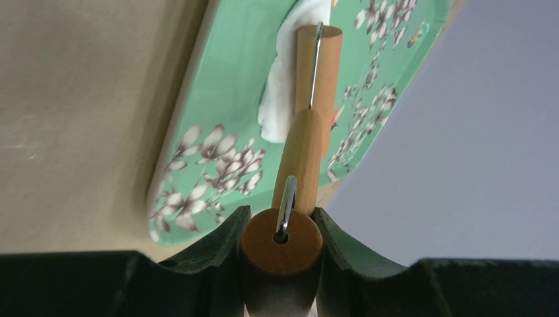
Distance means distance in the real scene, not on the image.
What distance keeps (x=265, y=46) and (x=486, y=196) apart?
1.802ft

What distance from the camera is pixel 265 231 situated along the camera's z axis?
100 millimetres

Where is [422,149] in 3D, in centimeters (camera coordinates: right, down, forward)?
(28.9, -2.7, 59.7)

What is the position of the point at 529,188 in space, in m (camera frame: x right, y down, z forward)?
(0.445, 0.047, 0.514)

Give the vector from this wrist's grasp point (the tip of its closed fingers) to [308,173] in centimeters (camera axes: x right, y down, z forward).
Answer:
(1.4, -2.0, 0.3)

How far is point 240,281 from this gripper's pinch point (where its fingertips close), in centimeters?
5.0

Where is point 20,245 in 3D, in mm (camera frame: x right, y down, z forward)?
(-127, 40, 136)

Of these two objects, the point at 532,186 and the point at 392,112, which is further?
the point at 392,112

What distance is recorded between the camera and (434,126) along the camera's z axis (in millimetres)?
595

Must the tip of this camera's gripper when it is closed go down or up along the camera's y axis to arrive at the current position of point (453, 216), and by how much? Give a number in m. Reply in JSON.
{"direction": "down", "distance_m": 0.080}

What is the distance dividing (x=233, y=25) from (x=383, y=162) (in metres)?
0.535

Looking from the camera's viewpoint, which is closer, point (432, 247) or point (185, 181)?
point (185, 181)

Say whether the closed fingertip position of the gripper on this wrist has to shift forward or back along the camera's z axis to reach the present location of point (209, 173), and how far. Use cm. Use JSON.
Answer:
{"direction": "forward", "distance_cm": 6.8}

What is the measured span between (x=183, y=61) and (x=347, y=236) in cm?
11.8

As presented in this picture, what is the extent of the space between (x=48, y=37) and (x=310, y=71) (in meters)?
0.143

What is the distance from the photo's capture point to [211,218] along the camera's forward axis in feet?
0.825

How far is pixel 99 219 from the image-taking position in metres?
0.163

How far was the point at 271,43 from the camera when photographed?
0.185 metres

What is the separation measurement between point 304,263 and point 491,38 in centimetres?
70.0

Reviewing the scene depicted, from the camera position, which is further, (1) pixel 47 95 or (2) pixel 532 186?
(2) pixel 532 186

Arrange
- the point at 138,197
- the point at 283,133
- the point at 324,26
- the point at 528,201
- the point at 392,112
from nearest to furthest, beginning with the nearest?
the point at 138,197, the point at 324,26, the point at 283,133, the point at 528,201, the point at 392,112

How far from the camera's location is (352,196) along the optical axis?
64.2 centimetres

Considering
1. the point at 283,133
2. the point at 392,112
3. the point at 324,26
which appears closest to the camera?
the point at 324,26

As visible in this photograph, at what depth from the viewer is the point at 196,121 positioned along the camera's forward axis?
17.4 cm

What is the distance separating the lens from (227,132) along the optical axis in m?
0.203

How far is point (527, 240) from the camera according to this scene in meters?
0.503

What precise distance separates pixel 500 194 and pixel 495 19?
0.357 metres
